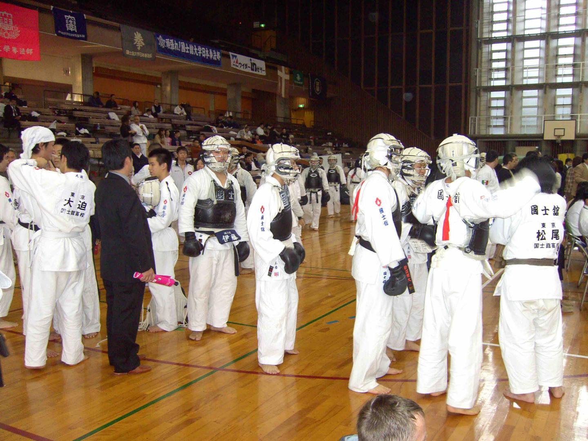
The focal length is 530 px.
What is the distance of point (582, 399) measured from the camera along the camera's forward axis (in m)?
3.67

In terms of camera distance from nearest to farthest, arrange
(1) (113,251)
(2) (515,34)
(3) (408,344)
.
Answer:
(1) (113,251) < (3) (408,344) < (2) (515,34)

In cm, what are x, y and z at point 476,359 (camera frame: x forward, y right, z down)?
(341, 117, 89)

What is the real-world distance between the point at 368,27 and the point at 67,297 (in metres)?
24.1

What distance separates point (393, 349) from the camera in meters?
4.67

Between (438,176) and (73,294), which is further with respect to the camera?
(438,176)

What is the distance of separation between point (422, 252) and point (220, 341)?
6.58ft

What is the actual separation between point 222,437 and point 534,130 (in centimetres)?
2229

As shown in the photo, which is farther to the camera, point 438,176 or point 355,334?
point 438,176

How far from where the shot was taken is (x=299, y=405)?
3.59 metres

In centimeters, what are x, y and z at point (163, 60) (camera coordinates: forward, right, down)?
(1917, -468, -576)

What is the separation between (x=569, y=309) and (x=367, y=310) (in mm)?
3334

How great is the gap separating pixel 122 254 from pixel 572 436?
3.25m

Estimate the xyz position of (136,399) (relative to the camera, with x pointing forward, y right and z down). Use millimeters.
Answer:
(3699, -1091, 1241)

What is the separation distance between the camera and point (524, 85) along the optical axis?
72.8 feet

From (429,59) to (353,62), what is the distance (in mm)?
3738

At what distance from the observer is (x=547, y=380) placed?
12.1ft

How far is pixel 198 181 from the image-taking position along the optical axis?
4961 mm

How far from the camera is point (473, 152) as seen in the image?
3664 millimetres

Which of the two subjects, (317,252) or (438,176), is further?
(317,252)

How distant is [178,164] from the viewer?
8852 mm

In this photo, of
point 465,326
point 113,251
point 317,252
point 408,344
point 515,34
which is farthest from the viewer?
point 515,34

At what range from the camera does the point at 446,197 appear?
366 cm
